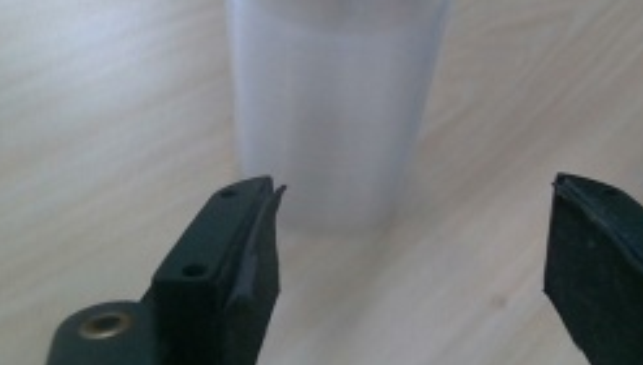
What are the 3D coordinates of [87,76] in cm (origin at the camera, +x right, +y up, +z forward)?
(-11.0, 5.0, 27.5)

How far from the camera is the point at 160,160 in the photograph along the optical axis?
245 millimetres

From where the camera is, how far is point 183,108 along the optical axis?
0.872 feet

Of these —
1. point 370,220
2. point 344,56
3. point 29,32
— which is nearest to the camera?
point 344,56

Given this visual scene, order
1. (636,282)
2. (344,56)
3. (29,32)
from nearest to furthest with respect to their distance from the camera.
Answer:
(636,282)
(344,56)
(29,32)

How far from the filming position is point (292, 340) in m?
0.196

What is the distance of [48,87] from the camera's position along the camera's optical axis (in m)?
0.269

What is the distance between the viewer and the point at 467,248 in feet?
0.738

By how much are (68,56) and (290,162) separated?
0.151 metres

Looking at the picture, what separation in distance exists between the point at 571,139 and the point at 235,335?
0.240m

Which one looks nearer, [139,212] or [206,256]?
[206,256]

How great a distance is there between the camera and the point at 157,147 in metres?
0.250

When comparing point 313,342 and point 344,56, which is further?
point 313,342

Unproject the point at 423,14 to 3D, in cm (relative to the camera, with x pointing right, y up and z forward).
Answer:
(3.0, 4.9, 16.4)

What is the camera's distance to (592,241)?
0.280ft

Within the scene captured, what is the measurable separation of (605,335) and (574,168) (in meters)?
0.195

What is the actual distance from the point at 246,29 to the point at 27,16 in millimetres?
192

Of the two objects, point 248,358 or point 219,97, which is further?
point 219,97

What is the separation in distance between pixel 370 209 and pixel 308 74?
0.071 metres

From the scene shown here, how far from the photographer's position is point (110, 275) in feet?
0.682

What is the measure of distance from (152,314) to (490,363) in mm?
153

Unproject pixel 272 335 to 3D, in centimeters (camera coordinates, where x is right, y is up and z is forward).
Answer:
(-1.7, -5.3, 19.7)

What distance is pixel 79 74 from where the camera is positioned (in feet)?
0.907
